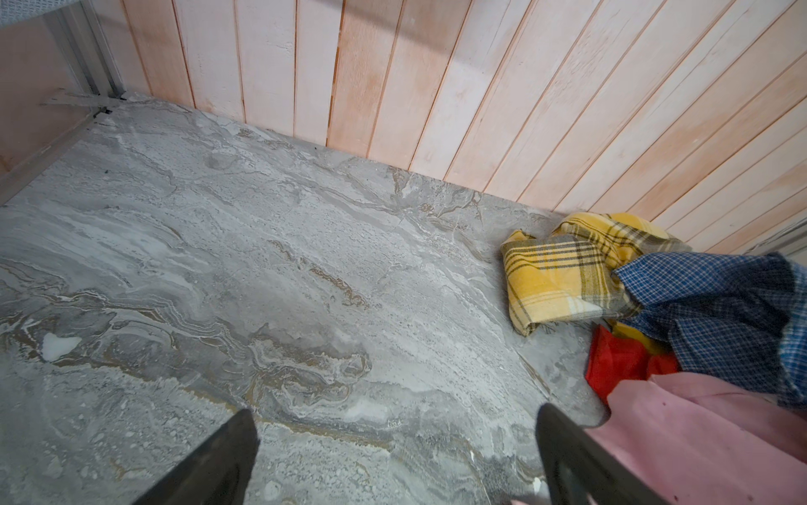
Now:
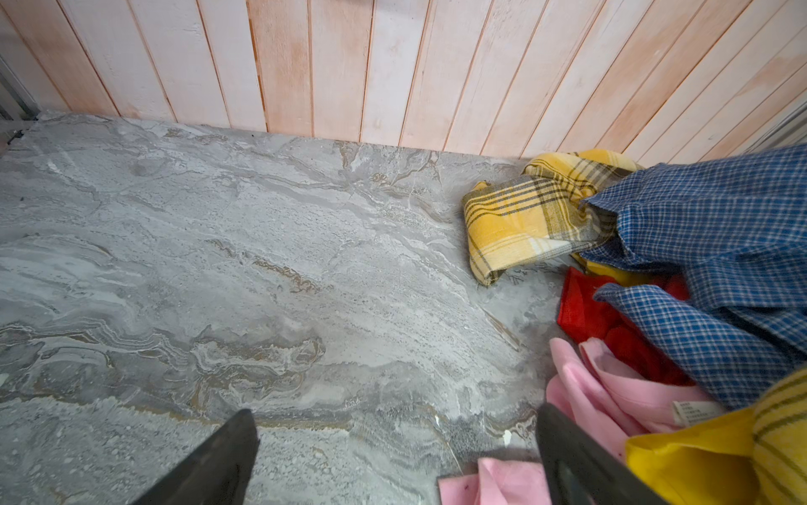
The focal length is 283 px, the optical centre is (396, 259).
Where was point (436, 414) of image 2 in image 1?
[472, 450]
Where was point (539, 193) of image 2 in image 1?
[578, 255]
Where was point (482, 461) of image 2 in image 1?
[513, 501]
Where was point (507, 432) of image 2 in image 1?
[537, 480]
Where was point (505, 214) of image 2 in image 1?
[543, 268]
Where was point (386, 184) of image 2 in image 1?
[433, 216]
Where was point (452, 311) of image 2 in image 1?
[488, 349]
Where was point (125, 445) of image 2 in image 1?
[183, 429]
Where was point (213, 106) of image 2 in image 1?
[282, 115]
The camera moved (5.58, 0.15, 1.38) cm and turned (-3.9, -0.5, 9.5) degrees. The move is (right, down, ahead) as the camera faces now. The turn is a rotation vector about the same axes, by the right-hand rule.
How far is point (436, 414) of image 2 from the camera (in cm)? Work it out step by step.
Match in image 1: (472, 450)
Lens distortion: small, but non-square pixels can throw off triangulation
Depth by eye: about 23.6 cm
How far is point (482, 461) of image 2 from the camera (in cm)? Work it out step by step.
Match in image 1: (513, 501)
Lens distortion: small, but non-square pixels can throw off triangulation
Depth by eye: about 21.2 cm
